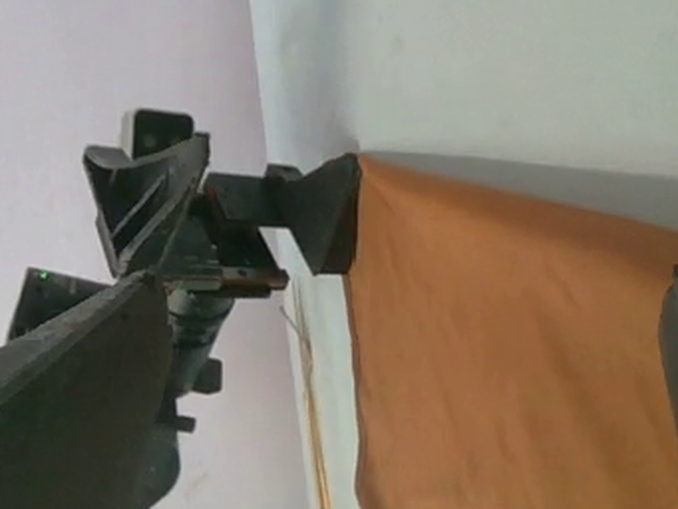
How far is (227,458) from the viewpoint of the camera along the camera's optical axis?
3.316 ft

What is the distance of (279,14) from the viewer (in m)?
0.692

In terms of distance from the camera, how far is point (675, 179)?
0.180 meters

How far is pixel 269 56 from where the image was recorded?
31.39 inches

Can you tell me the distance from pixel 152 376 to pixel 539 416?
160mm

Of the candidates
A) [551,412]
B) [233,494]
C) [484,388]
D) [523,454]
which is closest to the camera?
[551,412]

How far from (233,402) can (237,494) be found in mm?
109

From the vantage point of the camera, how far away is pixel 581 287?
227 millimetres

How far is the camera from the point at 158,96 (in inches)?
36.76

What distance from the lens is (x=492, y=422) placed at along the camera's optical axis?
0.317 m

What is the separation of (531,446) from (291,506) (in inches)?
31.38

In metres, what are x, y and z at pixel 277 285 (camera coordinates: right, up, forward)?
(-0.034, -0.017, 0.508)

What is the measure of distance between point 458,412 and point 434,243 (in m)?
0.070

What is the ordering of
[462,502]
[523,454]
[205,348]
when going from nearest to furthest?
[523,454], [462,502], [205,348]

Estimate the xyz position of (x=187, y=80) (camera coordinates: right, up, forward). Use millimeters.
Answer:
(-161, 189, 936)

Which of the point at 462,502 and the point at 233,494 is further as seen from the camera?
the point at 233,494

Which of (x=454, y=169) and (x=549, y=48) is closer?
(x=549, y=48)

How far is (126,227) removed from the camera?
46.3 centimetres

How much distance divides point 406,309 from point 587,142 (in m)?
0.207

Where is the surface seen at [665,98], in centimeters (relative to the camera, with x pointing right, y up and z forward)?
(7.1, 3.4, 17.9)

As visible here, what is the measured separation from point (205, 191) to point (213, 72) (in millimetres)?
430

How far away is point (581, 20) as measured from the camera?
0.210 m

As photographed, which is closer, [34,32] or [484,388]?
[484,388]
